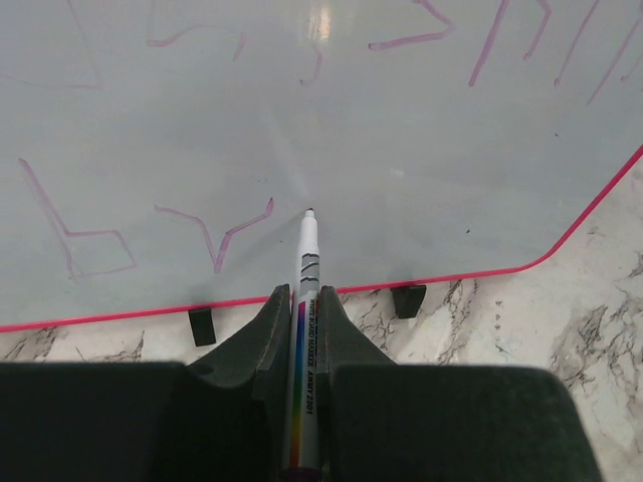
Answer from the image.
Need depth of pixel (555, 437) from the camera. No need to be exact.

32 mm

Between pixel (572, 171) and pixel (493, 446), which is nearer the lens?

Pixel (493, 446)

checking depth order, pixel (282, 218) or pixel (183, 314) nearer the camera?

Pixel (282, 218)

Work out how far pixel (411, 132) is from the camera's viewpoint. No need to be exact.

171 mm

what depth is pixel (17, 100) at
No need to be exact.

127 mm

